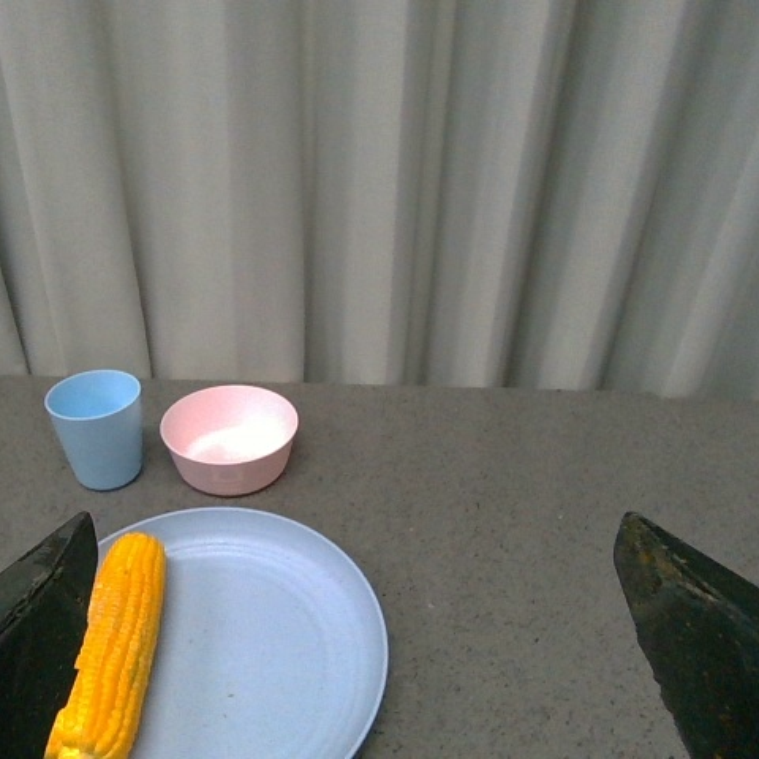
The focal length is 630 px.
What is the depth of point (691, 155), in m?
0.58
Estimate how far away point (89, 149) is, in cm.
57.4
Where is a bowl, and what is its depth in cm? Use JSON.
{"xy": [225, 434], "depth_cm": 59.6}
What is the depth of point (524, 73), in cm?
53.5
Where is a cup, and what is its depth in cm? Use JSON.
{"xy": [106, 449], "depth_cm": 51.1}
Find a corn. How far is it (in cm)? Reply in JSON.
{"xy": [95, 726], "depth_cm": 31.1}
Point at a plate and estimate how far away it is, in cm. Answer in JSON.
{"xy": [271, 663], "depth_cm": 38.8}
